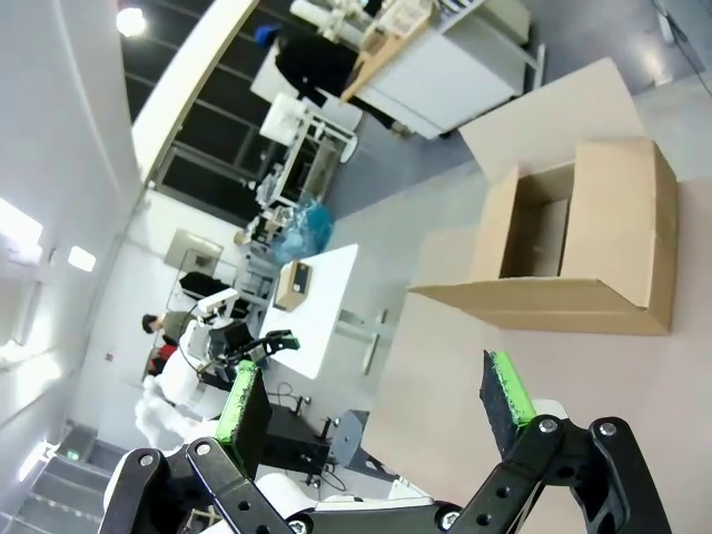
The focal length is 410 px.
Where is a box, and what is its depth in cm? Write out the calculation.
Pixel: (293, 286)
Endpoints: (288, 310), (297, 262)
Size in the image = √((297 − 288)² + (310 − 262)²) = 49 px
Physical size ≈ 24.8 cm
Depth = focal length × physical size ÷ size in the image = 410 × 24.8 ÷ 49 = 207.5 cm
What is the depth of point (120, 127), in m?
3.22
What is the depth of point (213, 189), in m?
5.74
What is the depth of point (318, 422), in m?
3.08
